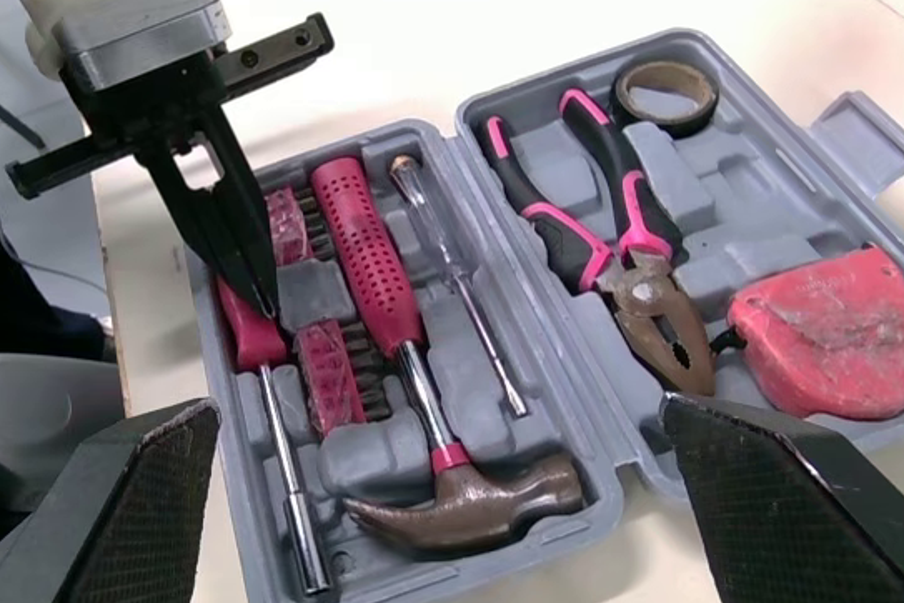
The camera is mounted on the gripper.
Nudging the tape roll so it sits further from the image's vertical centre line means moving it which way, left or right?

Right

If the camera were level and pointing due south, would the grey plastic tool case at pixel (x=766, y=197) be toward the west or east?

West

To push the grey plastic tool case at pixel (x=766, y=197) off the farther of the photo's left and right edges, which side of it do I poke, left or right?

Right

